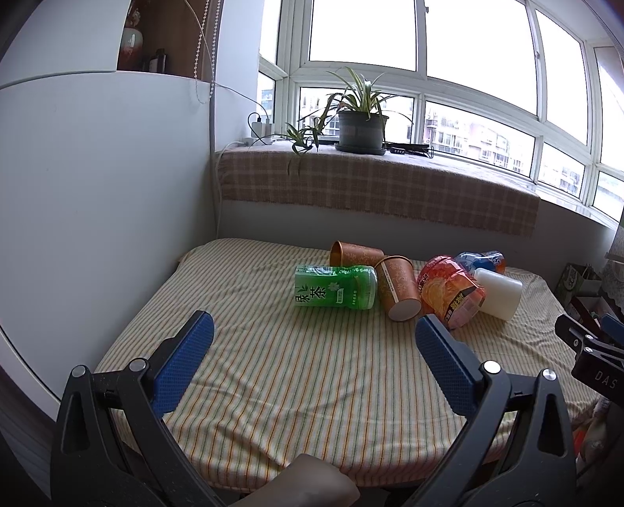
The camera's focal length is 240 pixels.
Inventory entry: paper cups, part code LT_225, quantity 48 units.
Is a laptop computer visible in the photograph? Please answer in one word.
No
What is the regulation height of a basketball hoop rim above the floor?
10 feet (3.05 metres)
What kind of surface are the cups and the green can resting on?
They are resting on a flat surface covered with a striped cloth.
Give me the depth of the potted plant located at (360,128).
57.3 centimeters
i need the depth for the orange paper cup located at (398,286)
32.8 centimeters
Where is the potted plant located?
The potted plant is on the windowsill in front of the windows.
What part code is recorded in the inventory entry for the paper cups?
LT_225
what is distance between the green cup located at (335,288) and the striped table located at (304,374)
12.7 centimeters
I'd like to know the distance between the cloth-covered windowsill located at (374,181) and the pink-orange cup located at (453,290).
33.5 centimeters
